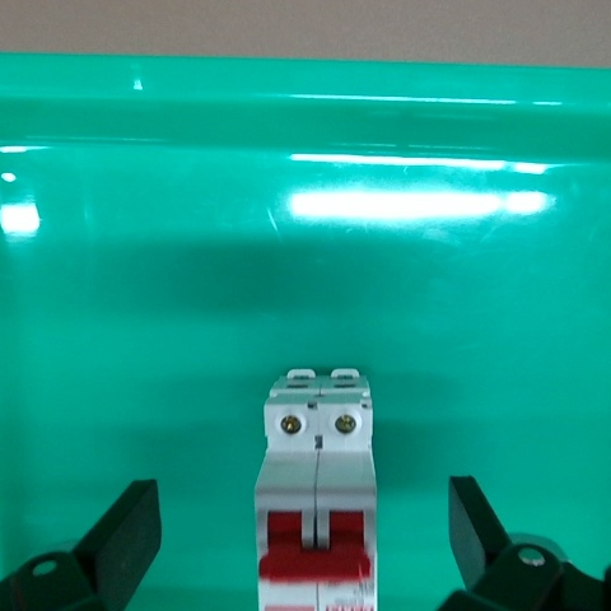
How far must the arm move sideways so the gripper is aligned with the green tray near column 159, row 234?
That's 6 cm to the left.

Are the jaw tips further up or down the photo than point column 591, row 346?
The jaw tips are further down in the photo.

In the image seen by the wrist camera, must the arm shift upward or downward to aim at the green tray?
Shift up.

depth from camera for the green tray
The green tray sits about 19 cm away.

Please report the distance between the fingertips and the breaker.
About 2 cm from the breaker.

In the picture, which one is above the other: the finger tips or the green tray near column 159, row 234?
In the picture, the green tray near column 159, row 234 is above the finger tips.

